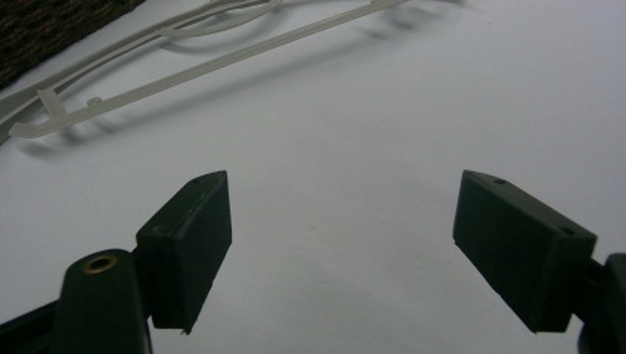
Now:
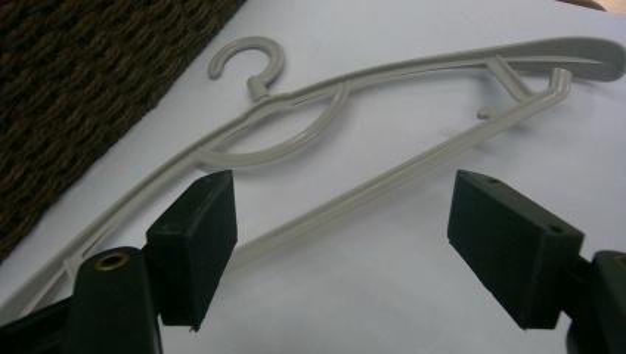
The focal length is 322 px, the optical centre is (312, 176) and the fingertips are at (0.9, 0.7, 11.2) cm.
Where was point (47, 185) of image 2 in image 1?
[30, 44]
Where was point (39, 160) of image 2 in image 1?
[26, 19]
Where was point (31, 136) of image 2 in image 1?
out of view
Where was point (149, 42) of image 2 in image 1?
out of view
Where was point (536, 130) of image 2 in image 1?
[418, 27]
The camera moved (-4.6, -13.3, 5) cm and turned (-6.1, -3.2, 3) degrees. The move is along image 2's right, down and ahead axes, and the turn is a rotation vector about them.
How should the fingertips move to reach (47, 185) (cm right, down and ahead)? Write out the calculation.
Match in image 1: (30, 44)
Lens distortion: small
With the camera's turn undone = (30, 44) rotated by (6.1, 3.2, -3) degrees = (41, 24)
Parallax in y = 24 - 185 = -161 px
Pixels from centre = 24 - 176 = -152 px
Depth = (focal length * move down - pixels from centre * move ahead) / parallax = (322 * (-13.3) - (-152) * 5) / (-161) = (-4282.6 - (-760)) / (-161) = -3522.6 / (-161) = 21.9 cm
Right of the camera ~ -18.2 cm
Down from the camera ~ 0.6 cm
From the fingertips = (right, down, depth) - fingertips = (-18.2, 0.6, 21.9) - (0.9, 0.7, 11.2) = (-19.1, -0.1, 10.7) cm
Would the fingertips close on that exact spot? no
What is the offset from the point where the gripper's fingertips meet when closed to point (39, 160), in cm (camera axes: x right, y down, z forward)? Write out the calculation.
Match in image 1: (26, 19)
Lens distortion: small
With the camera's turn undone = (26, 19) rotated by (6.1, 3.2, -3) degrees = (33, -2)
Parallax in y = -2 - 160 = -162 px
Pixels from centre = -2 - 176 = -178 px
Depth = (focal length * move down - pixels from centre * move ahead) / parallax = (322 * (-13.3) - (-178) * 5) / (-162) = (-4282.6 - (-890)) / (-162) = -3392.6 / (-162) = 20.9 cm
Right of the camera ~ -17.9 cm
Down from the camera ~ -1.1 cm
From the fingertips = (right, down, depth) - fingertips = (-17.9, -1.1, 20.9) - (0.9, 0.7, 11.2) = (-18.8, -1.8, 9.7) cm
Would the fingertips close on that exact spot? no
